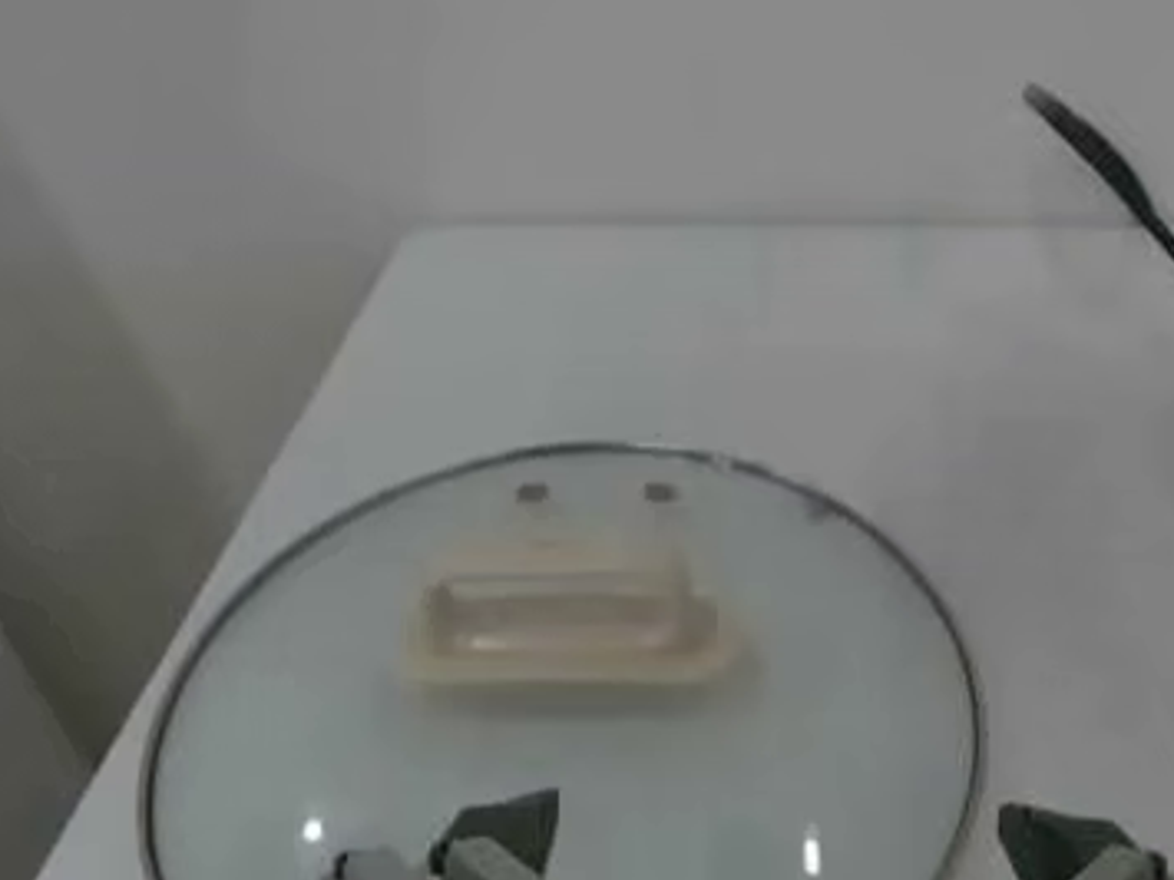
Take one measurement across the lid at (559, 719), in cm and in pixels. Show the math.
True span ≈ 27.9 cm
Opposite edges: (142, 824), (950, 622)
Span in pixels = sqrt((950 - 142)^2 + (824 - 622)^2) = 833 px
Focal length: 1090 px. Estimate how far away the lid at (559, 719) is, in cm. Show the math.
Depth = focal length * true span / span in pixels = 1090 * 27.9 / 833 = 36.5 cm
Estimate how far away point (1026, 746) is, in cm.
36.4
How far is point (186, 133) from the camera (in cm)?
61.7
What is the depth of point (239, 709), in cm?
37.1
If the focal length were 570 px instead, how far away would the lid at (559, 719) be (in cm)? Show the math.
Depth = focal length * true span / span in pixels = 570 * 27.9 / 833 = 19.1 cm
